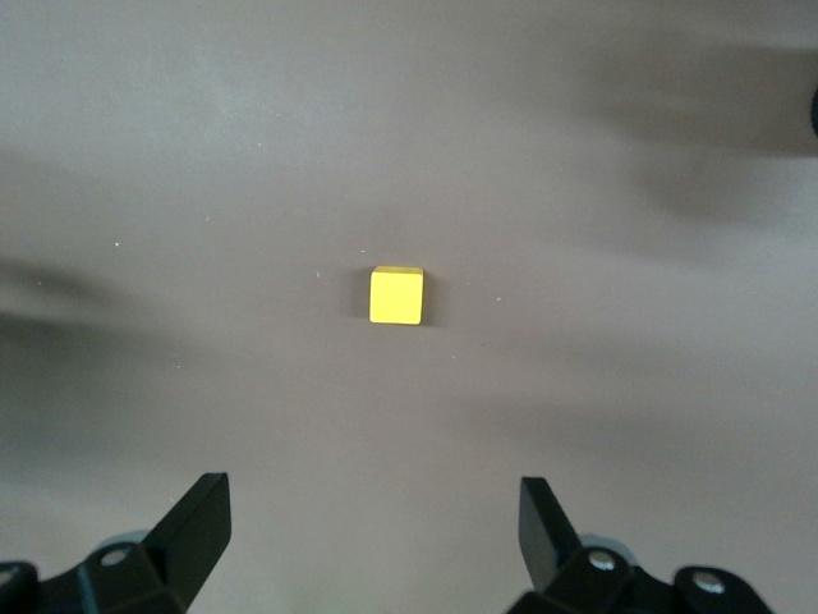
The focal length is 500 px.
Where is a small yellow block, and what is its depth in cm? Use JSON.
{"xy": [396, 293], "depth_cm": 48.0}
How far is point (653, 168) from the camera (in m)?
0.489
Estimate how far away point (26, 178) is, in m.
0.518
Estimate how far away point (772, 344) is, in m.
0.521
